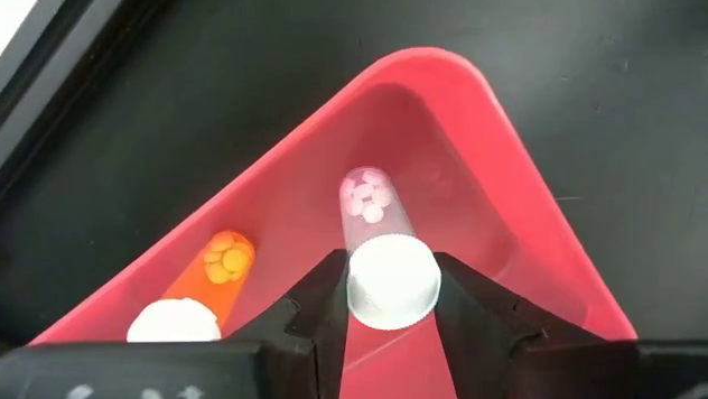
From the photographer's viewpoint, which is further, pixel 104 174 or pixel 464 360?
pixel 104 174

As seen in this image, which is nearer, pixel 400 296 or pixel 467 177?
pixel 400 296

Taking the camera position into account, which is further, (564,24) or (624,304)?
(624,304)

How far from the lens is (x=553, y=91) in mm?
147

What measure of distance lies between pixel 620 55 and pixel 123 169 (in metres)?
0.212

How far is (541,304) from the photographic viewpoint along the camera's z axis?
15.1 centimetres

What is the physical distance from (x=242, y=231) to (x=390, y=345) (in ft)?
0.322

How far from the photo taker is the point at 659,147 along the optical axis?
154 millimetres

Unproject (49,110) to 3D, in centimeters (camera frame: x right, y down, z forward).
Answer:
(-11.6, -3.4, 13.9)

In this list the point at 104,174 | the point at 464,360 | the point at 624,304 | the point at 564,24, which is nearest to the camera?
the point at 464,360

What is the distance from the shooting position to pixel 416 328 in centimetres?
18.8

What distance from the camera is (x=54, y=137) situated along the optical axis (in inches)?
5.94

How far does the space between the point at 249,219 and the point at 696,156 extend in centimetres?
20.0

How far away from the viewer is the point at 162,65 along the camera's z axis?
0.144 m

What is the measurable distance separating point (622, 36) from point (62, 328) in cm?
21.9

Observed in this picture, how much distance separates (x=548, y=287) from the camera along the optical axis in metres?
0.151

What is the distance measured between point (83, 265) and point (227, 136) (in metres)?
0.100

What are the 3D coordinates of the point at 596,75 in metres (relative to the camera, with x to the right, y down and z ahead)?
(0.098, -0.050, 0.144)

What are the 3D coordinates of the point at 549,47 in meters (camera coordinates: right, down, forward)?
(0.077, -0.060, 0.141)

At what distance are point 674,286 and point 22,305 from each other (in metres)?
0.331

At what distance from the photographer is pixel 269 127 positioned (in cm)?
15.2

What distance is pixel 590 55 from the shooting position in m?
0.142

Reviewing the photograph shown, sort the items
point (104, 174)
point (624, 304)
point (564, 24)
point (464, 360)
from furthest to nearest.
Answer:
point (624, 304)
point (104, 174)
point (564, 24)
point (464, 360)
